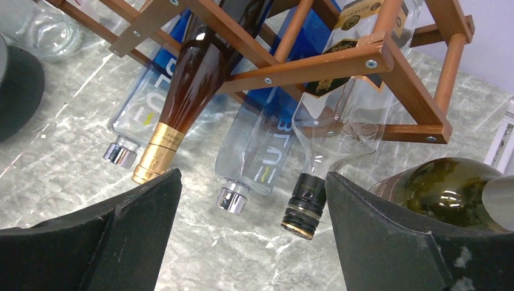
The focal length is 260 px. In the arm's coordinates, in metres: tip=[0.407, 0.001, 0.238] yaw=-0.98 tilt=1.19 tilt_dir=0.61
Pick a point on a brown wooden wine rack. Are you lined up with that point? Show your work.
Brown wooden wine rack: pixel (341, 63)
Going straight down, the gripper lands at: (266, 209)
Offset right in the picture ≈ 0.061 m
Offset up in the picture ≈ 0.084 m
Picture right, in the arm's axes = (cos(yaw), sin(yaw)) = (cos(-0.98), sin(-0.98)) = (0.557, -0.830)
Picture up, in the arm's axes = (-sin(yaw), cos(yaw)) = (0.830, 0.557)
Move = offset right * picture right + offset up * picture up = 0.061 * (0.557, -0.830) + 0.084 * (0.830, 0.557) = (0.104, -0.004) m
Target = tip + move = (0.407, 0.001) + (0.104, -0.004) = (0.511, -0.003) m
Length of the move = sqrt(0.104^2 + (-0.004)^2) = 0.104 m
Lined up (within 0.02 m)? 0.104 >= 0.02, so no
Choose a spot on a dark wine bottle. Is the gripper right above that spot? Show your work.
Dark wine bottle: pixel (208, 60)
Going straight down, the gripper lands at: (266, 209)
Offset right in the picture ≈ -0.053 m
Offset up in the picture ≈ 0.136 m
Picture right, in the arm's axes = (cos(yaw), sin(yaw)) = (cos(-0.98), sin(-0.98)) = (0.557, -0.830)
Picture up, in the arm's axes = (-sin(yaw), cos(yaw)) = (0.830, 0.557)
Move = offset right * picture right + offset up * picture up = -0.053 * (0.557, -0.830) + 0.136 * (0.830, 0.557) = (0.083, 0.120) m
Target = tip + move = (0.407, 0.001) + (0.083, 0.120) = (0.490, 0.121) m
Length of the move = sqrt(0.083^2 + 0.120^2) = 0.146 m
Lined up (within 0.02 m)? 0.146 >= 0.02, so no
